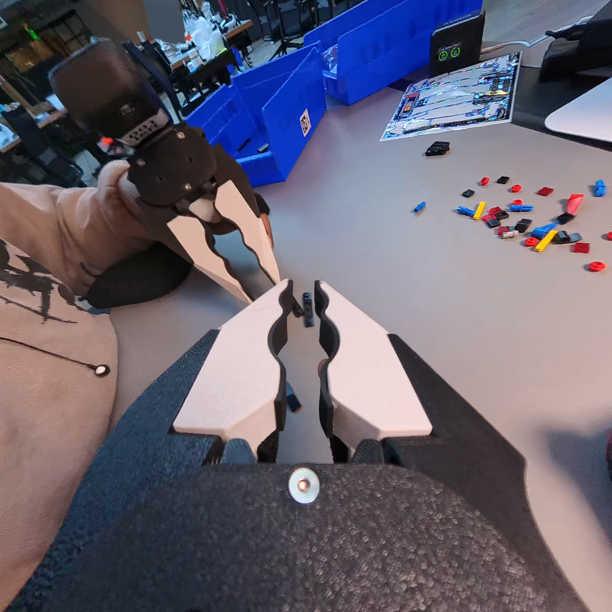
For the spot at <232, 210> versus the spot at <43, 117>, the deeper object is the spot at <43, 117>.
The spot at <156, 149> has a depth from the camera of 213 mm.
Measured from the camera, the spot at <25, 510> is 172 mm away.
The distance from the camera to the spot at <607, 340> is 157 mm.
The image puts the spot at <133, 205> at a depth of 285 mm.
